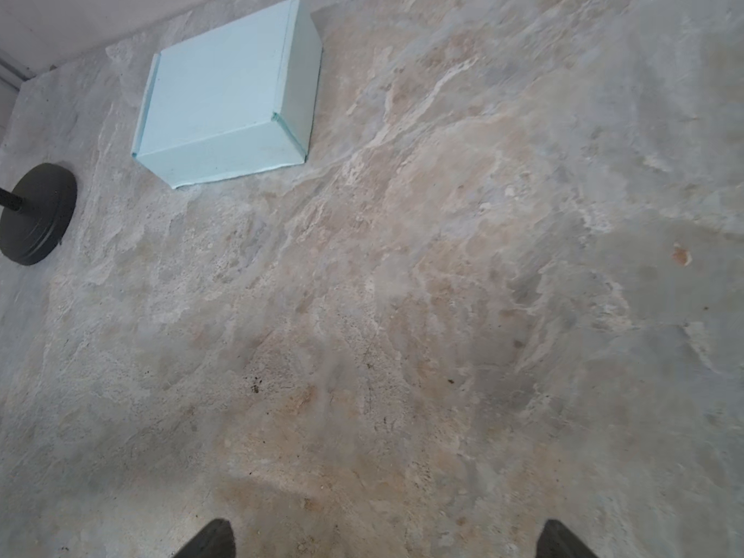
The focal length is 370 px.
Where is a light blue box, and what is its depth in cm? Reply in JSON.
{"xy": [231, 84], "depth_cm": 28.4}
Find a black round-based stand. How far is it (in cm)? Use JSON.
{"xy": [39, 202], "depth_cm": 40.7}
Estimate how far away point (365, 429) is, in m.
0.226
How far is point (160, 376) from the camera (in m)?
0.302
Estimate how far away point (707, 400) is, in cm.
16.8
